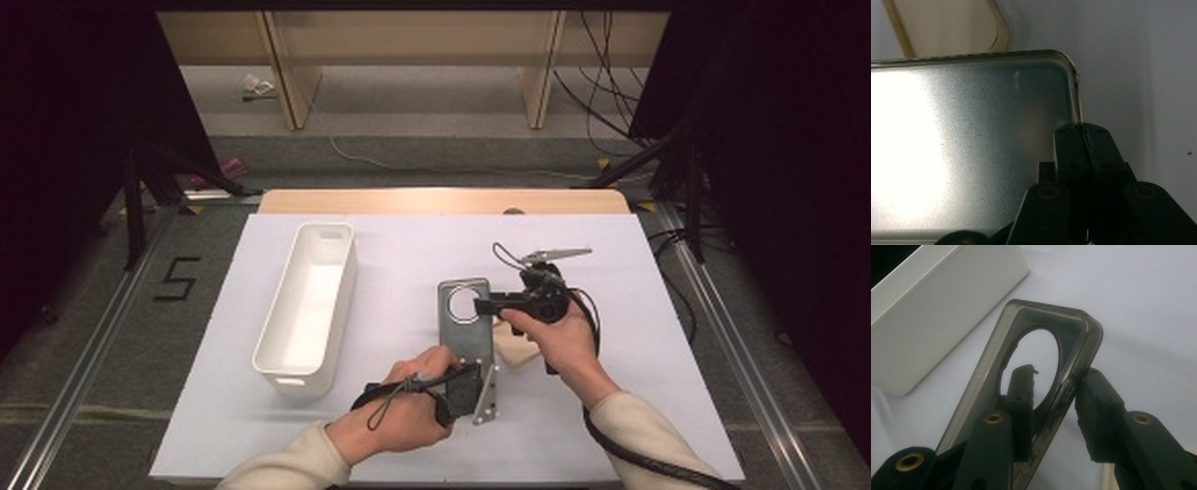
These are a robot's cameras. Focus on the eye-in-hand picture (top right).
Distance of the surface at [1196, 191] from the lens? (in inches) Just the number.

5.2

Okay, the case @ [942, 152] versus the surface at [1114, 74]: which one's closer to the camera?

case @ [942, 152]

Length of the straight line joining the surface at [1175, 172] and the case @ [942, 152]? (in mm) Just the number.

113

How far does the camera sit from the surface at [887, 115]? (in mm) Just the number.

129

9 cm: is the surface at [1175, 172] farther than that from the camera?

yes

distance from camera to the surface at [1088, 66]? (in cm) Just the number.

16.5

